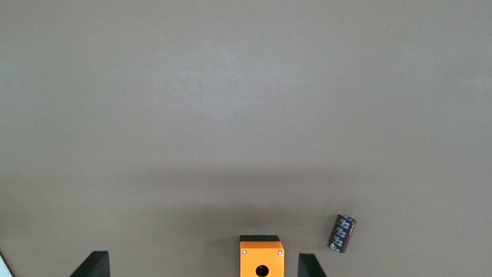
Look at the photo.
Relative move from jaws to the orange cube box at [261, 266]?
A. right by 3 inches / down by 7 inches / forward by 14 inches B. left by 3 inches / down by 7 inches / forward by 14 inches C. right by 3 inches / up by 7 inches / forward by 14 inches D. left by 3 inches / up by 7 inches / forward by 14 inches
A
